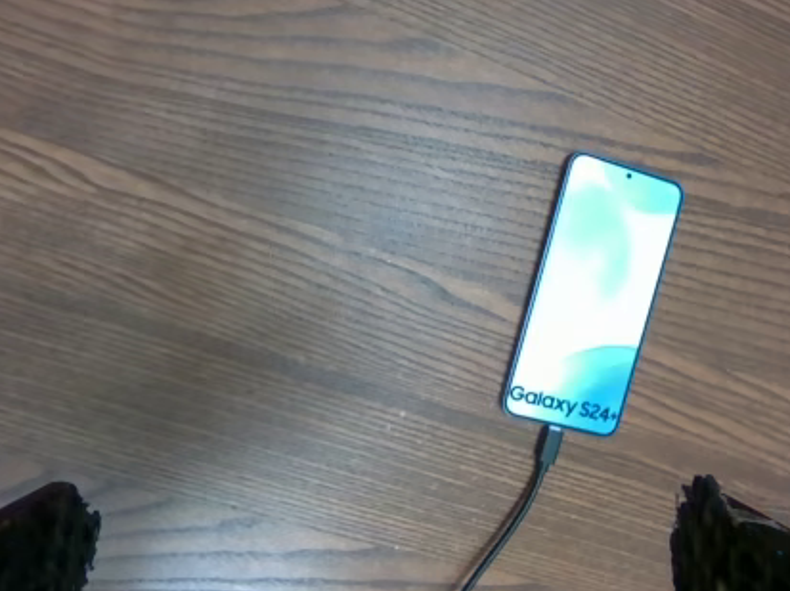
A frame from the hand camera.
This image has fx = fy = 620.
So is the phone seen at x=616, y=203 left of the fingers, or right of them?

right

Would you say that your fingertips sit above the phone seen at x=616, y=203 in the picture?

no

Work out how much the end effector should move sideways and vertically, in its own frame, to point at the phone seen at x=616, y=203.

13.1 cm right; 3.7 cm down

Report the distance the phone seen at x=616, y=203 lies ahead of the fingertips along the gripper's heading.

27.8 cm

